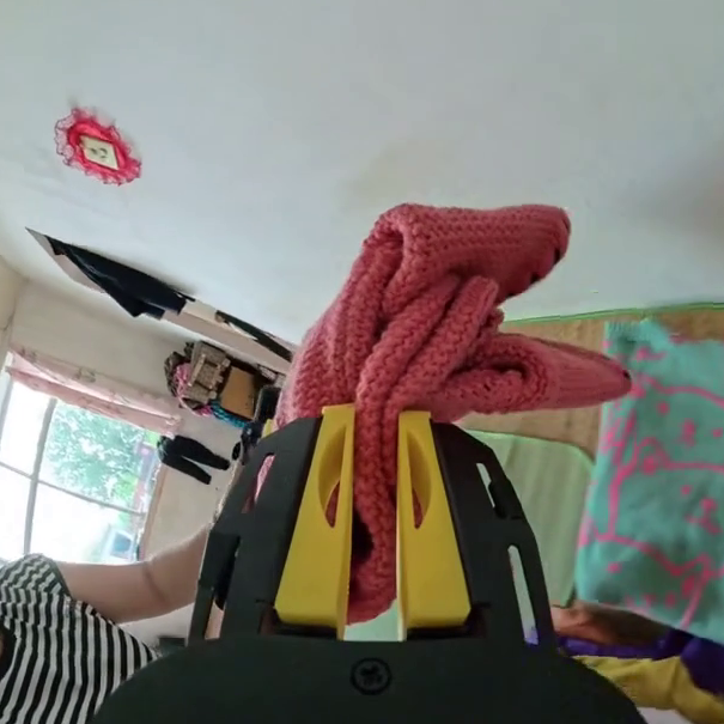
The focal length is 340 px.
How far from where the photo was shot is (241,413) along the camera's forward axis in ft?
9.565

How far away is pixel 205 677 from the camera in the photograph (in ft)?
0.115

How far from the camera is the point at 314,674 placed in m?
0.038

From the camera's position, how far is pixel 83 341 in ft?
8.842

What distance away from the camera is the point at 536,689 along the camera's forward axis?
32 mm

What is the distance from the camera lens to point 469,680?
0.036 meters

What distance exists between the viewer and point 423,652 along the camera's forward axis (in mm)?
41

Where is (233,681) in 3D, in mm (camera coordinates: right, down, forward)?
(-21, 49, 35)

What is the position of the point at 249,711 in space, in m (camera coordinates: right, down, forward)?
(-0.018, 0.051, 0.031)

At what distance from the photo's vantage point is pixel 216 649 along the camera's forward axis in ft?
0.132

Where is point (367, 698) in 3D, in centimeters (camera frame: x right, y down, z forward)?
(0.0, 5.0, 3.4)

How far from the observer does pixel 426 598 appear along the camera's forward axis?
56mm
